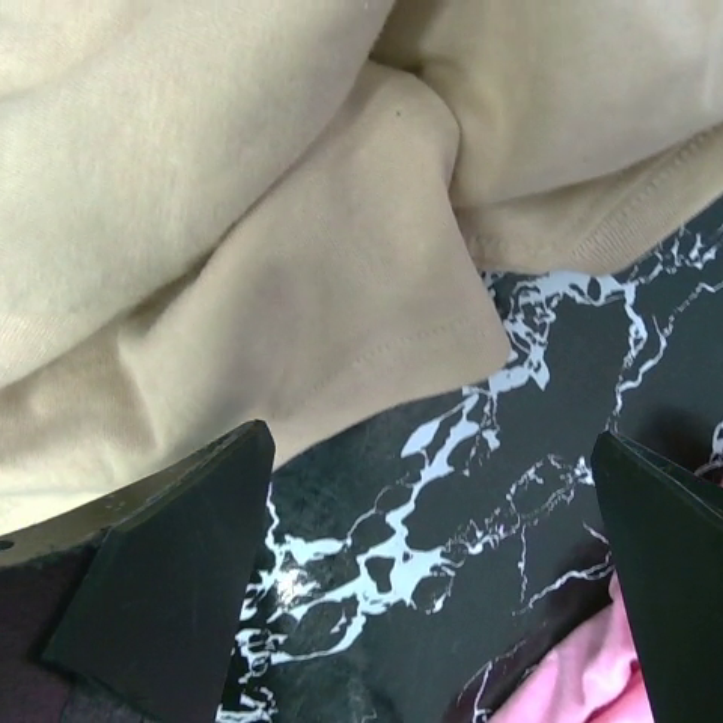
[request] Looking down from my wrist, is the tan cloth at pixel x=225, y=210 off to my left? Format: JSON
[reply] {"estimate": true}
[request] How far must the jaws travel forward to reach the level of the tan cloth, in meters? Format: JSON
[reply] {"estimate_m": 0.015}
